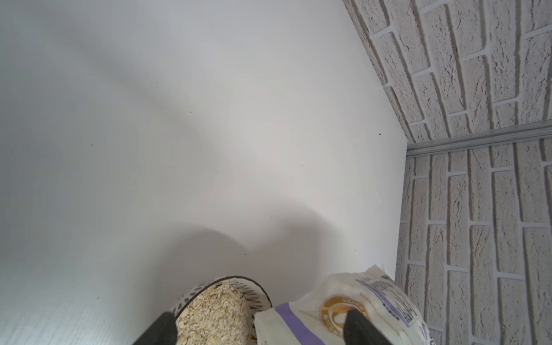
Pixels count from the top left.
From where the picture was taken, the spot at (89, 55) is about 16.6 cm away.
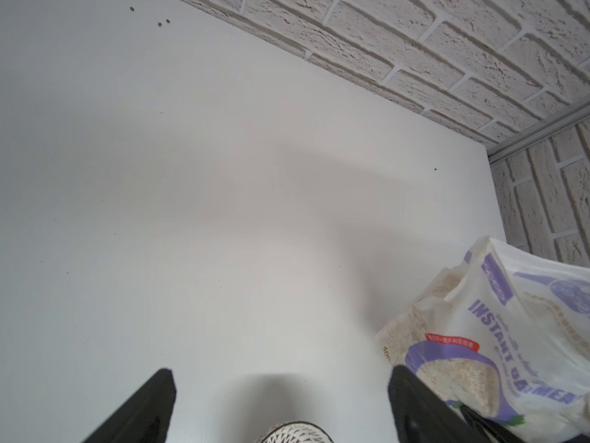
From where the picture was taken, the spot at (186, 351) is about 27.4 cm away.
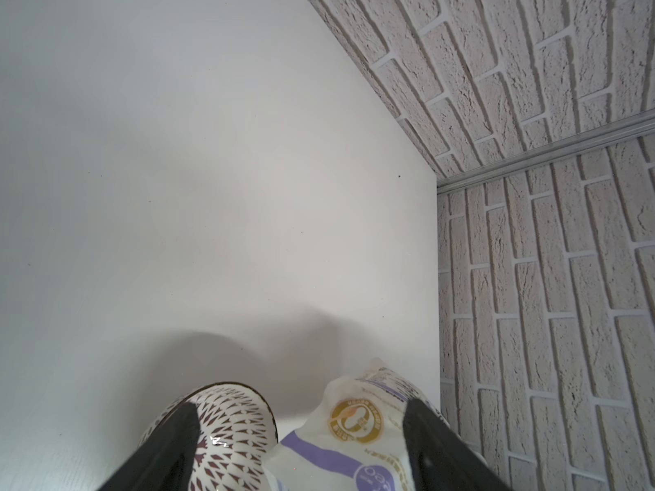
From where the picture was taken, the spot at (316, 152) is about 40.8 cm away.
